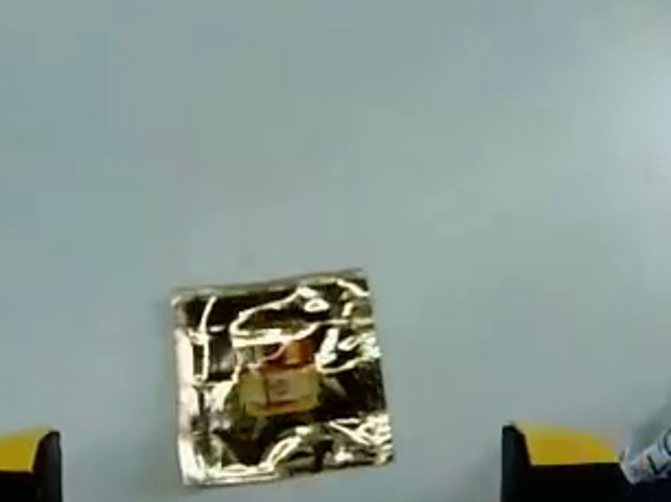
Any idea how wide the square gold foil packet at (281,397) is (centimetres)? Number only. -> 6.3
